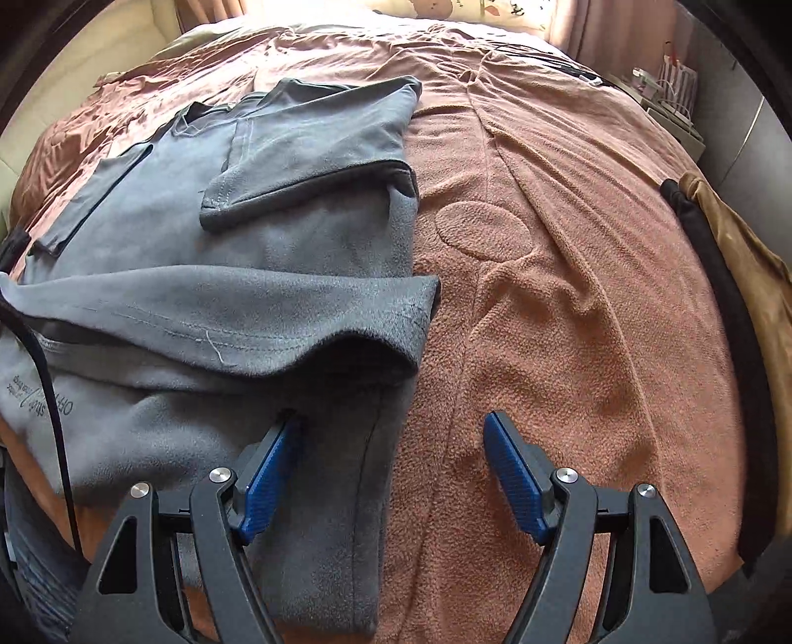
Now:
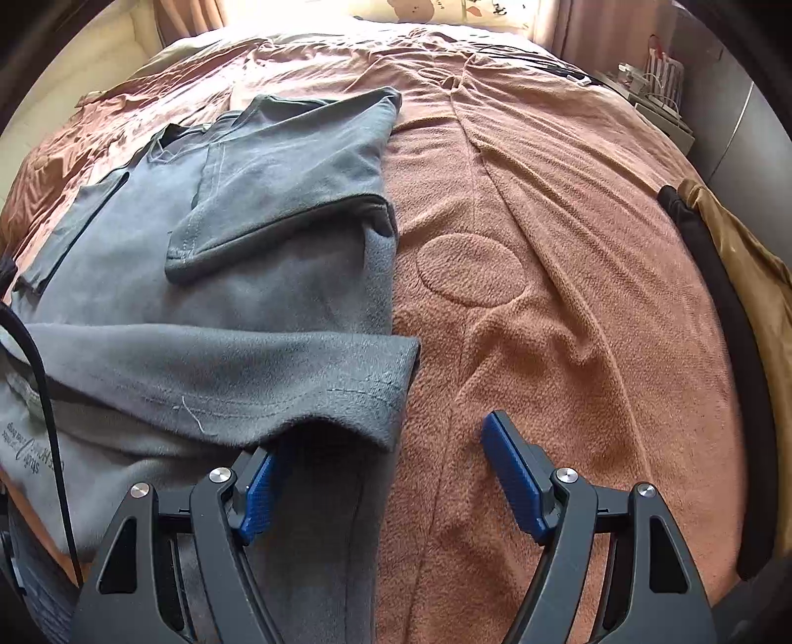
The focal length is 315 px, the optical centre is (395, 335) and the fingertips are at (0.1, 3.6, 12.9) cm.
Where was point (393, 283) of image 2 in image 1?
[414, 236]
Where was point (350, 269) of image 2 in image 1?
[376, 221]
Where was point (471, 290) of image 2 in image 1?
[484, 246]
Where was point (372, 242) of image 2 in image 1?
[396, 199]
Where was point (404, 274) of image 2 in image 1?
[423, 230]
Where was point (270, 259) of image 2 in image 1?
[302, 212]
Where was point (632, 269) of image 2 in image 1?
[632, 246]
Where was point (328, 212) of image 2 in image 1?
[357, 173]
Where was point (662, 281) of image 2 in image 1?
[660, 259]
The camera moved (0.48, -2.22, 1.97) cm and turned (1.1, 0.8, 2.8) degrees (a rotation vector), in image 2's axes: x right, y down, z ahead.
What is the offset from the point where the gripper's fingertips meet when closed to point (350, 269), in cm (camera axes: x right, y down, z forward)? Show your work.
Same point in image 1: (376, 221)
Lens distortion: too large to triangulate
Depth by eye ~ 15.4 cm
Right of the camera = (x - centre x) * depth / focal length = (350 - 395) * 15.4 / 315 = -2.2 cm
Down from the camera = (y - centre y) * depth / focal length = (269 - 335) * 15.4 / 315 = -3.2 cm
Offset = (right, down, depth) - fingertips = (-2.2, -3.2, 15.4) - (0.1, 3.6, 12.9) = (-2.3, -6.8, 2.5) cm
Is that point where the fingertips would close? no
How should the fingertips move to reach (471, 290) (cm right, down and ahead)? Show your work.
Same point in image 1: (484, 246)
Lens distortion: too large to triangulate
Depth by eye ~ 14.8 cm
Right of the camera ~ 3.7 cm
Down from the camera ~ -2.2 cm
Offset = (right, down, depth) - fingertips = (3.7, -2.2, 14.8) - (0.1, 3.6, 12.9) = (3.6, -5.8, 1.9) cm
Is that point where the fingertips would close? no
